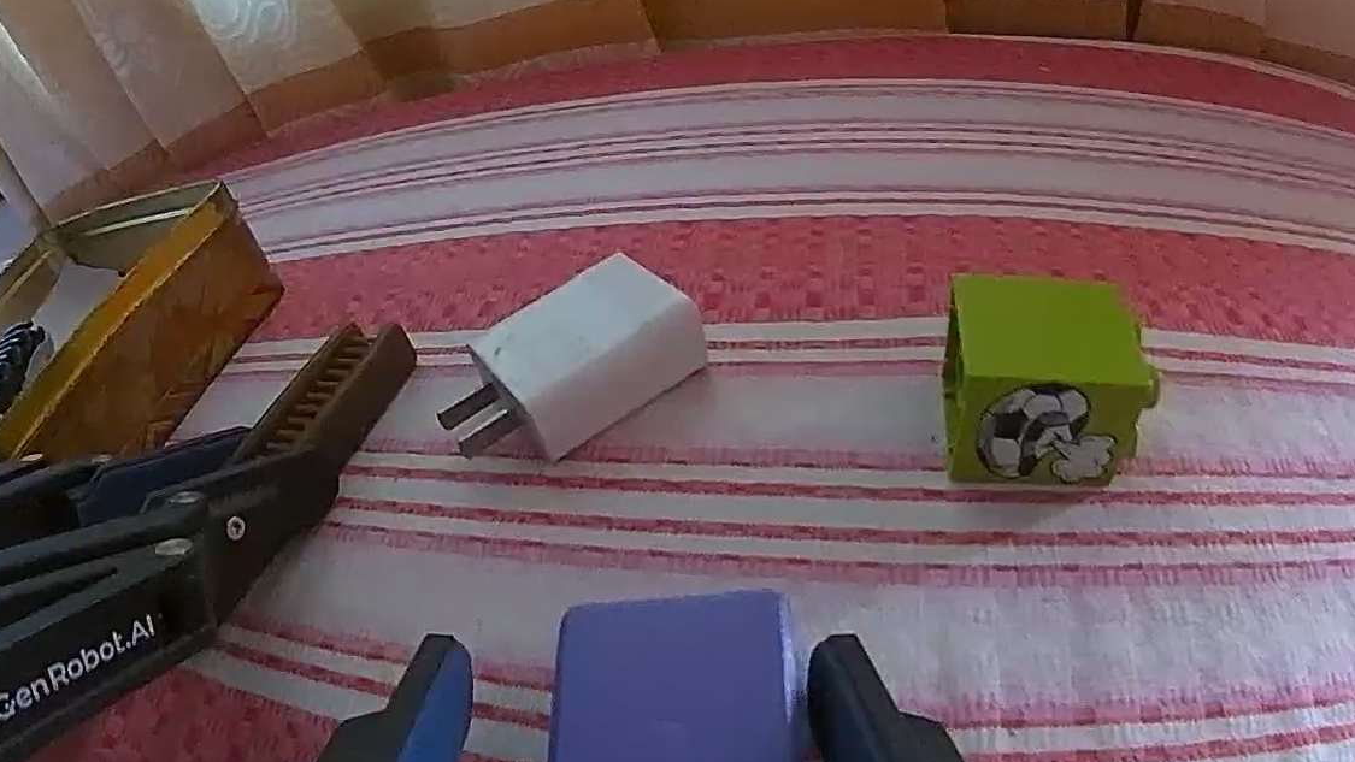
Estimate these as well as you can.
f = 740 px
In a swap of the green football block at x=1038, y=365 and the white charger plug, is the white charger plug's trip across the image toward the right or left? right
When swapping the green football block at x=1038, y=365 and the white charger plug, which object travels toward the right of the frame: the green football block at x=1038, y=365 or the white charger plug? the white charger plug
A curtain is raised over the photo from its bottom edge. Which of the green football block at x=1038, y=365 or the purple block at x=676, y=727 gets covered first? the purple block
Of the white charger plug and the purple block at x=676, y=727, is the white charger plug the one that isn't nearer the camera? yes
If rows were numbered upward starting from the bottom edge, which of the purple block at x=676, y=727 or the green football block at x=1038, y=365 would be in a lower-numbered row? the purple block
If the rule is 'grab the purple block at x=676, y=727 unless it is closer to the camera than the white charger plug', should the purple block at x=676, y=727 be grabbed? no
